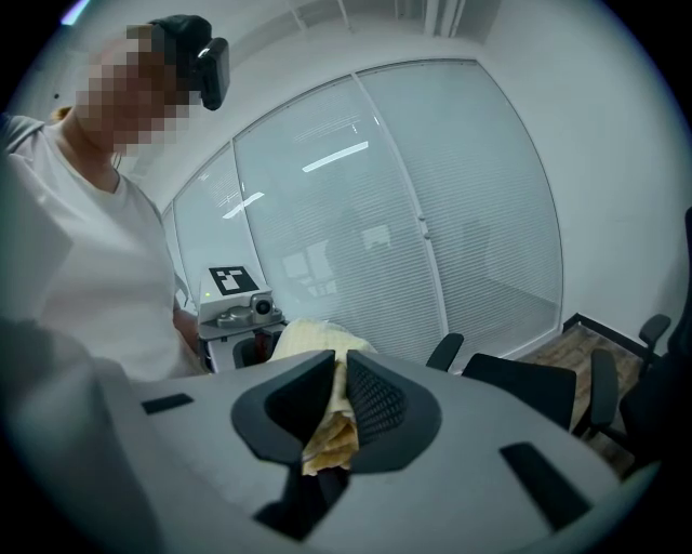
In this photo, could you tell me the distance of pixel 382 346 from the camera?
102.8cm

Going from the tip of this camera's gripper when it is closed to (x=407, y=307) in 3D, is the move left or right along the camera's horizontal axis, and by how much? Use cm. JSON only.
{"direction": "right", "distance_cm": 38.2}

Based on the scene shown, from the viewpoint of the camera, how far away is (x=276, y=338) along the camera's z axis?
0.183 m

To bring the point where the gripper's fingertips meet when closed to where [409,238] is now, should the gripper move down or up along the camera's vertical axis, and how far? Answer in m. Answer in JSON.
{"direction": "up", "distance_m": 0.260}

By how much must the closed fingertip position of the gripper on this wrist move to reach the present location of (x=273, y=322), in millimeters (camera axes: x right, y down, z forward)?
(-84, 8, 84)

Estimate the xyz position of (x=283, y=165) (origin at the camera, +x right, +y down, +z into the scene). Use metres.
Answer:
(-0.429, -0.760, 0.970)

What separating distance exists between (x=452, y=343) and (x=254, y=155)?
1.717 metres

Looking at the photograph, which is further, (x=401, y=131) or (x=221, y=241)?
(x=221, y=241)

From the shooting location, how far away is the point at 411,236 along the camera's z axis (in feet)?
2.898

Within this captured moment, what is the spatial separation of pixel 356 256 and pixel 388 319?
0.442 m

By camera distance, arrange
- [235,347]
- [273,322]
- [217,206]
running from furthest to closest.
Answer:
[217,206] > [273,322] > [235,347]

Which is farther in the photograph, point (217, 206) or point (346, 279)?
point (217, 206)

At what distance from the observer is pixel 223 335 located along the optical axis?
0.449 feet

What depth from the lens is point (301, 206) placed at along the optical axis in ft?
3.254

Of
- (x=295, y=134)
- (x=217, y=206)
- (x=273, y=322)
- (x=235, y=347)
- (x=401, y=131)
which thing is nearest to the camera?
(x=235, y=347)

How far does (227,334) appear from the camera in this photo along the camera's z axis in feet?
0.462

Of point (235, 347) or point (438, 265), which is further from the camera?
point (438, 265)

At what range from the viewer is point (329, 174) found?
36.28 inches

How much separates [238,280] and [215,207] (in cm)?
149.8

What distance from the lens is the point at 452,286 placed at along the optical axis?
87.3 centimetres

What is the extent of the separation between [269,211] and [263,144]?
1.861ft

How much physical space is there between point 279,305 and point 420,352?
103.9cm

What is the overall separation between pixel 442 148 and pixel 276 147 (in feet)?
3.667

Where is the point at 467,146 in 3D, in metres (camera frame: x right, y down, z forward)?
(0.746, -0.784, 0.706)

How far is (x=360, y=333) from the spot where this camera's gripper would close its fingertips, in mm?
1003

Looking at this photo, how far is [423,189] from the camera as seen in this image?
0.823m

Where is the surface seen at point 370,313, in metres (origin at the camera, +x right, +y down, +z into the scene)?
(0.155, 0.243, 1.007)
